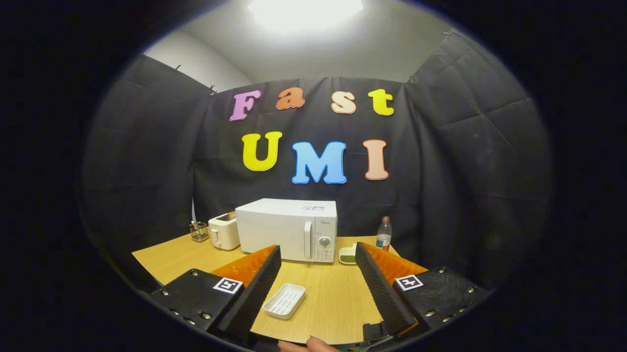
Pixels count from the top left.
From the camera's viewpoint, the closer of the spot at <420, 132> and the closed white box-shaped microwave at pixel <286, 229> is the closed white box-shaped microwave at pixel <286, 229>.
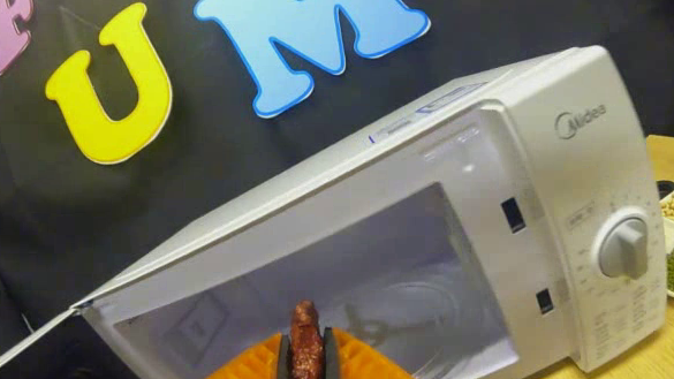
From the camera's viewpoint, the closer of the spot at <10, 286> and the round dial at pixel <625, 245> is the round dial at pixel <625, 245>.
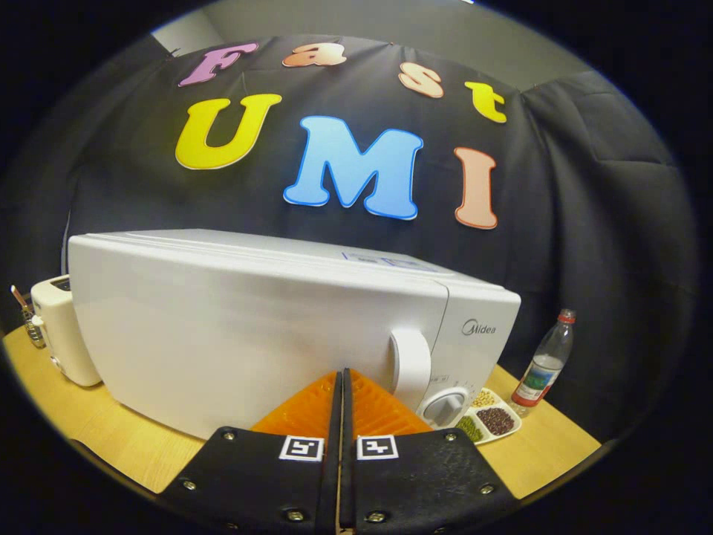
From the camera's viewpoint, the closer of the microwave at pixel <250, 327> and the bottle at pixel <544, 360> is the microwave.
